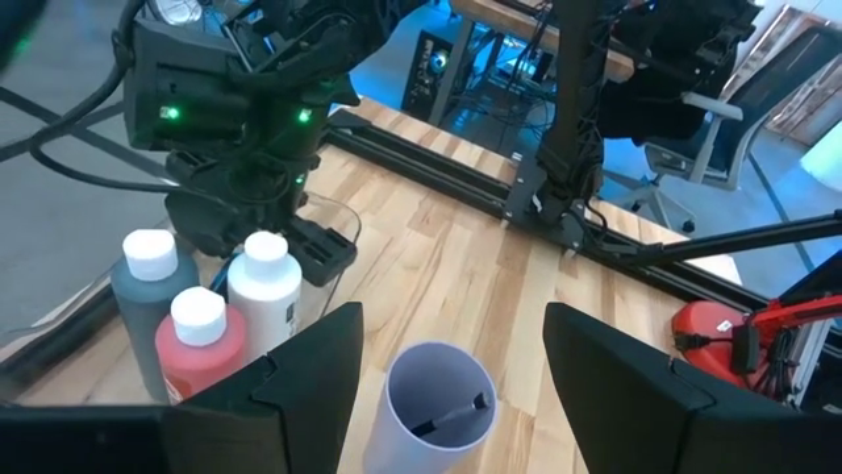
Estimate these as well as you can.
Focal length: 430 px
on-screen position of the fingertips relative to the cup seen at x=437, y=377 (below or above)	above
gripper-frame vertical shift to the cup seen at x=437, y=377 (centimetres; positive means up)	-15
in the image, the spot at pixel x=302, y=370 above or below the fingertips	below
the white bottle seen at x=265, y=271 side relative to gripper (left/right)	left
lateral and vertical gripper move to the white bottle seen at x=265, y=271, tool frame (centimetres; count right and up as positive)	[-11, -6]
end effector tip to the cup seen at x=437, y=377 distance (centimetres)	23
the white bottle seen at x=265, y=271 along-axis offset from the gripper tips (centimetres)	16
